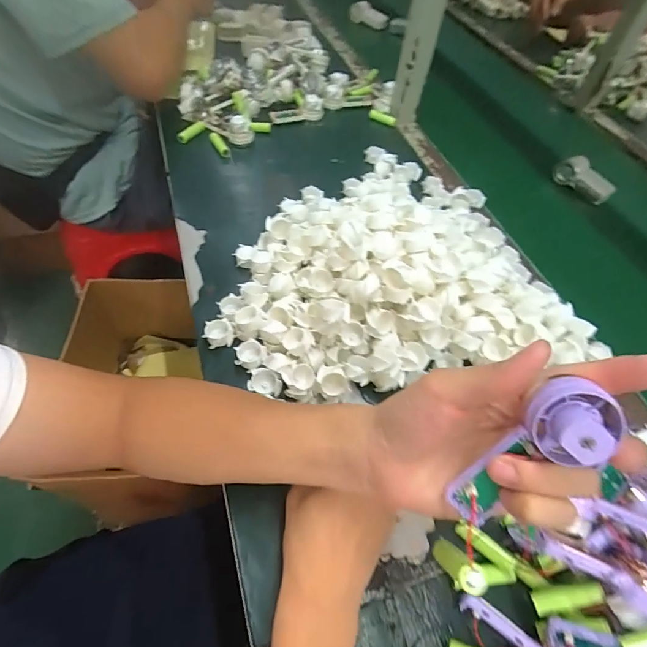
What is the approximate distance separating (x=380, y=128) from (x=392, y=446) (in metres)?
0.64

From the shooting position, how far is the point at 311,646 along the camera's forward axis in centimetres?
25.6

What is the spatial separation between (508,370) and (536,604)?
22.0 cm

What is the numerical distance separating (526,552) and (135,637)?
1.404 feet

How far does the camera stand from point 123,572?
47.6cm

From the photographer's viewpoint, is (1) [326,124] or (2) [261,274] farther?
(1) [326,124]

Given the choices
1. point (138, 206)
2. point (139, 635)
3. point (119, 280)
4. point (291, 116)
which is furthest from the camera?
point (119, 280)

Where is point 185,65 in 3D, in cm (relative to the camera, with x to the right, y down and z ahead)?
(-25.0, -47.4, 73.7)

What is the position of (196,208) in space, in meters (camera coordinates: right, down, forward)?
(-0.171, -0.157, 0.547)

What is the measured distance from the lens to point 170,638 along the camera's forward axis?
0.46 meters

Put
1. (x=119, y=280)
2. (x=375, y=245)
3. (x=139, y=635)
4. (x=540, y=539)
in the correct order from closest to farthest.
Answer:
(x=540, y=539), (x=375, y=245), (x=139, y=635), (x=119, y=280)

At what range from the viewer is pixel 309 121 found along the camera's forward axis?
0.69 metres

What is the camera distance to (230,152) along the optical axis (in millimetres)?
620

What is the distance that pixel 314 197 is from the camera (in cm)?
55.9

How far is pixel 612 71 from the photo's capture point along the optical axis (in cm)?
71.0

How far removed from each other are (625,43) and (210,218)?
2.535 feet

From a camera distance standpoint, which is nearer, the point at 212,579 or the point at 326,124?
the point at 212,579

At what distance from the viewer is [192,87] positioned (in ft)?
2.21

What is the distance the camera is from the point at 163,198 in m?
0.82

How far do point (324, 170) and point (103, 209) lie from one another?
0.48 meters

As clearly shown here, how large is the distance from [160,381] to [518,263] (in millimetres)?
439

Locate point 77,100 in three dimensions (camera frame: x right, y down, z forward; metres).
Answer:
(-0.469, -0.429, 0.780)

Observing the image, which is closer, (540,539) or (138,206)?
(540,539)
